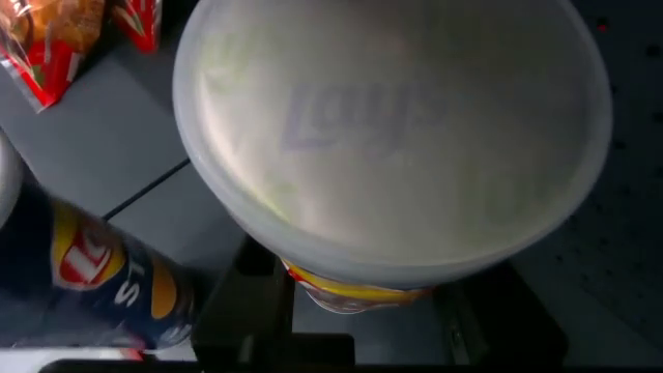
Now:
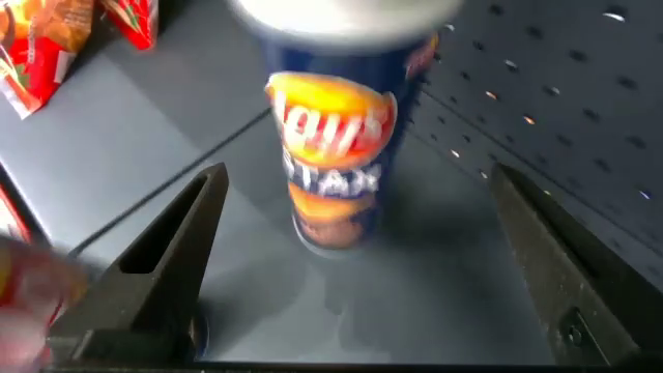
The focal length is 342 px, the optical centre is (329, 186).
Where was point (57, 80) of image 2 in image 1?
[69, 79]
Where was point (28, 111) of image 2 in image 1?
[42, 106]
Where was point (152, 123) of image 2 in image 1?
[155, 120]
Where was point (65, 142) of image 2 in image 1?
[76, 135]
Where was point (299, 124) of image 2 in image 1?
moved
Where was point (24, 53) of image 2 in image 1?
[41, 54]
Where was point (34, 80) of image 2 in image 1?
[49, 78]
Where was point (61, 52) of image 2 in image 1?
[73, 54]
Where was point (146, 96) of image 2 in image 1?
[150, 95]
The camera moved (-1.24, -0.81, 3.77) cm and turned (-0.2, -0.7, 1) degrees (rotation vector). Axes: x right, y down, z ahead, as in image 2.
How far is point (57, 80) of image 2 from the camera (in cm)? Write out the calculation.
Same point in image 1: (69, 79)
Lens distortion: small
With the camera's turn undone = (69, 79) rotated by (0.2, 0.7, -1) degrees = (73, 83)
Shift in x = 73 - 57 = 16 px
Pixels from centre = 73 - 329 = -256 px
Depth = (focal length × move right - pixels from centre × move ahead) / shift = (342 × (-1.24) - (-256) × 3.77) / 16 = (-424.08 - (-965.12)) / 16 = 541.04 / 16 = 33.8 cm
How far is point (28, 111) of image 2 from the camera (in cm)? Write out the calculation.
Same point in image 1: (42, 106)
Lens distortion: small
With the camera's turn undone = (42, 106) rotated by (0.2, 0.7, -1) degrees = (47, 110)
Shift in x = 47 - 28 = 19 px
Pixels from centre = 47 - 329 = -282 px
Depth = (focal length × move right - pixels from centre × move ahead) / shift = (342 × (-1.24) - (-282) × 3.77) / 19 = (-424.08 - (-1063.14)) / 19 = 639.06 / 19 = 33.6 cm
